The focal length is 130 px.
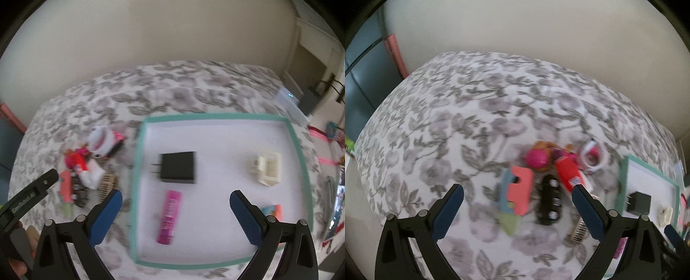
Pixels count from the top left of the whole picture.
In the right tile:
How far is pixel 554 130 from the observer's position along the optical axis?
250 millimetres

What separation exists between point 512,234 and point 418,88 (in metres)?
0.521

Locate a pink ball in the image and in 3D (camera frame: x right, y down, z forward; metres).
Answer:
(536, 158), at (0.027, 0.015, 0.188)

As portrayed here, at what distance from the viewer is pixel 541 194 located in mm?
180

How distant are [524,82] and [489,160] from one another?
0.232m

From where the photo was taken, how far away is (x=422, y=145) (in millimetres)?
233

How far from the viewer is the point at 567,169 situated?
16.6 cm

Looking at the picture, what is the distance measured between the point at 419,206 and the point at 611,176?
36.2cm

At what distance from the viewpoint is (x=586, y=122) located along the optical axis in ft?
0.852

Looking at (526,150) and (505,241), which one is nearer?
(505,241)

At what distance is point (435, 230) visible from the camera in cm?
5.5

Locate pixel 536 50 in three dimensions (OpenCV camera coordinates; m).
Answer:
(0.072, -0.365, 0.395)

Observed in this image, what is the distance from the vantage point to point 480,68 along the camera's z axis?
0.372 meters

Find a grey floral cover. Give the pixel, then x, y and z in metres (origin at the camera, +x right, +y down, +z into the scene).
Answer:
(474, 107), at (-0.093, -0.089, 0.270)

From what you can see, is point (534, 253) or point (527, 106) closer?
point (534, 253)

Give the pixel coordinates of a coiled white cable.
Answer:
[595, 157]

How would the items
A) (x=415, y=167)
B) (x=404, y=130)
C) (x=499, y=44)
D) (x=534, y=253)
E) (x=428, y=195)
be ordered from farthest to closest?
(x=499, y=44) → (x=404, y=130) → (x=415, y=167) → (x=428, y=195) → (x=534, y=253)

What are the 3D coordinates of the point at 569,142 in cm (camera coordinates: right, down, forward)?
(9.9, -1.0, 23.6)

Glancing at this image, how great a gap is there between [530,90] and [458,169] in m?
0.243

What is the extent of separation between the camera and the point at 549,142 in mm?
230
